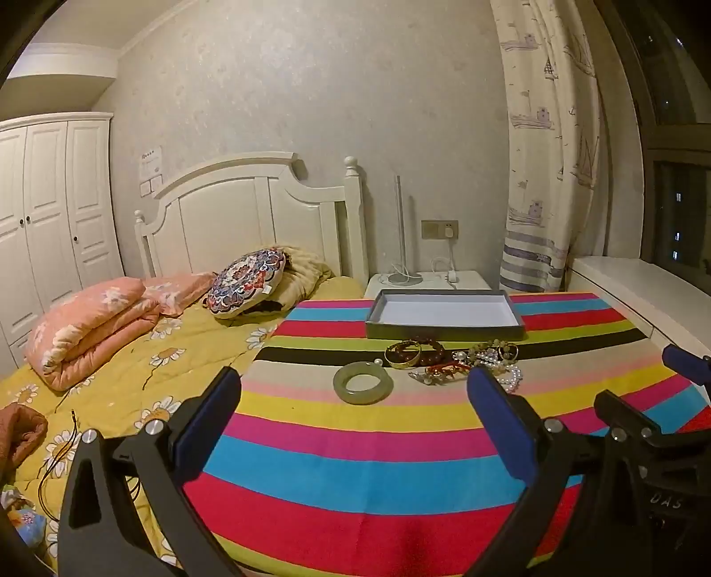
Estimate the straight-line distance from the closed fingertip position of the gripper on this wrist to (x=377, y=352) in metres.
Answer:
0.332

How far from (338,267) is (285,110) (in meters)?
0.865

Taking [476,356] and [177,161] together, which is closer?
[476,356]

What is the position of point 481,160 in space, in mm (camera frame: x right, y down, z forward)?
(589, -615, 1071)

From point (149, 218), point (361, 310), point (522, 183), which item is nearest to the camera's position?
point (361, 310)

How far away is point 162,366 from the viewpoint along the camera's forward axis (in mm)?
706

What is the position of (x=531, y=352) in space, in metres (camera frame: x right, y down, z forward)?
(0.298, 0.101, 0.388)

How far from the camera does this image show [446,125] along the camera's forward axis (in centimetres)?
104.1

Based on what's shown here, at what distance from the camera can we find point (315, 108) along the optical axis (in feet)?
3.615

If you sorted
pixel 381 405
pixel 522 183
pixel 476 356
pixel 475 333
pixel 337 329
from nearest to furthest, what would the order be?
pixel 381 405
pixel 476 356
pixel 475 333
pixel 337 329
pixel 522 183

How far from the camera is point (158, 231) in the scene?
1.434m

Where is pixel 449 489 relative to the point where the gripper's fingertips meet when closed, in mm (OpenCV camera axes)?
(92, 157, 75)

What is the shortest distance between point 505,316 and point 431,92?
110.0cm

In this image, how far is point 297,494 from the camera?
8.55 inches

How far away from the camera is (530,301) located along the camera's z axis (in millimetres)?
559

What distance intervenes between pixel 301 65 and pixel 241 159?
59.6 centimetres

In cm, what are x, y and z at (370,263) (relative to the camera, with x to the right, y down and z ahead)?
(7.6, -14.4, 133.7)

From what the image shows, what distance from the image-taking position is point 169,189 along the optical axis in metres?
1.308

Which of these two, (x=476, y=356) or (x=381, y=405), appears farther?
(x=476, y=356)

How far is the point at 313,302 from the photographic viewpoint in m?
0.685

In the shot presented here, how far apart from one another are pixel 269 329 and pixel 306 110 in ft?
3.406

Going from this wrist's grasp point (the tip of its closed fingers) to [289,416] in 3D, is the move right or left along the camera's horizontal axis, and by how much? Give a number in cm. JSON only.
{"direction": "left", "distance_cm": 8.7}

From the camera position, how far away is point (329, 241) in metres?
1.285

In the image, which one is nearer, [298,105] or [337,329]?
[337,329]

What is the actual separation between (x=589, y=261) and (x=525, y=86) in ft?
2.340

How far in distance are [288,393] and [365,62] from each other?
1.408 metres

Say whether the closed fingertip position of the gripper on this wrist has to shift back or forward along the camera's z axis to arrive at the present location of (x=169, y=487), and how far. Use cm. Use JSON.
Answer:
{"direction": "back", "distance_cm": 8.8}
